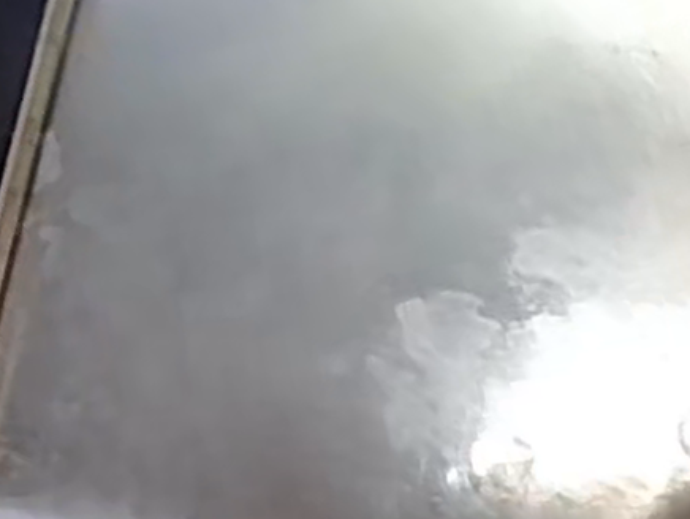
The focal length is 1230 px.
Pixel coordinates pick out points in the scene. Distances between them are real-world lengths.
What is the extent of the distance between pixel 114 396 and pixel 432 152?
0.09 meters

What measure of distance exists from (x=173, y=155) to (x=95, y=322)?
4.3 cm

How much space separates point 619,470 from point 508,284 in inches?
1.82

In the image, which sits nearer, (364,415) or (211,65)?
(364,415)

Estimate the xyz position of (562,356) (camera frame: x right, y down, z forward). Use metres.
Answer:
(0.045, 0.020, 0.260)

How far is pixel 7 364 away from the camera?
27.7 cm

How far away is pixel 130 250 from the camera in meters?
0.28

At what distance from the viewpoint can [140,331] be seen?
272 mm

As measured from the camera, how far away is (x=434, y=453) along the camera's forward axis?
0.25 meters

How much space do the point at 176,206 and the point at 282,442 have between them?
6.1cm

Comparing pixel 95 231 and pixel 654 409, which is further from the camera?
pixel 95 231

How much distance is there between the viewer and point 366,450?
257mm

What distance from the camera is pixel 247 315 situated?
0.27 m

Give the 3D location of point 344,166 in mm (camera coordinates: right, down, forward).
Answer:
(0, -21, 278)

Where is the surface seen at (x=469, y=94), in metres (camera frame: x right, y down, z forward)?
(0.027, -0.037, 0.278)

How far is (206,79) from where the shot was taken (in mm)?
288

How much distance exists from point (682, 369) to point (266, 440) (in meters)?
0.09

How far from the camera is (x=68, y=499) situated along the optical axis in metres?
0.27

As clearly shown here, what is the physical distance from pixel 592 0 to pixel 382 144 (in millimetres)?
56

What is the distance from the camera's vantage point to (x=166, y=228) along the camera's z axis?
27.9 centimetres
